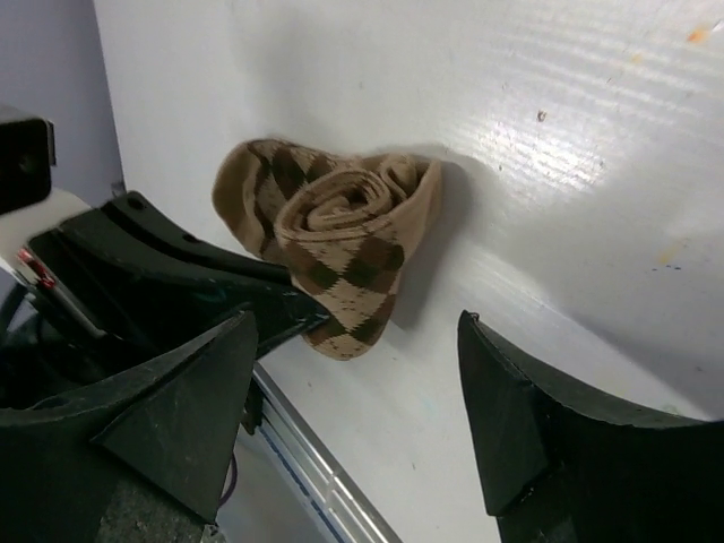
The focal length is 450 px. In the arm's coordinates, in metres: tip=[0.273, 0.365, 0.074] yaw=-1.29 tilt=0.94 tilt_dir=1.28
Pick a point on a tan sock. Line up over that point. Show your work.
Tan sock: at (343, 220)
Spot straight below the gripper: (469, 274)
Gap right in the image: about -0.028 m
Gap up in the image: about 0.027 m
Image right, in the arm's axes = (cos(yaw), sin(yaw)) = (cos(-1.29), sin(-1.29)) = (0.277, -0.961)
Image up, in the arm's axes = (-sin(yaw), cos(yaw)) = (0.961, 0.277)
Move = gap right * image right + gap up * image up = -0.028 * (0.277, -0.961) + 0.027 * (0.961, 0.277) = (0.018, 0.034) m
Target = tip + move = (0.273, 0.365) + (0.018, 0.034) = (0.291, 0.399) m
Distance to move = sqrt(0.018^2 + 0.034^2) = 0.038 m
Lined up before the move (within 0.02 m)? 0.038 >= 0.02, so no
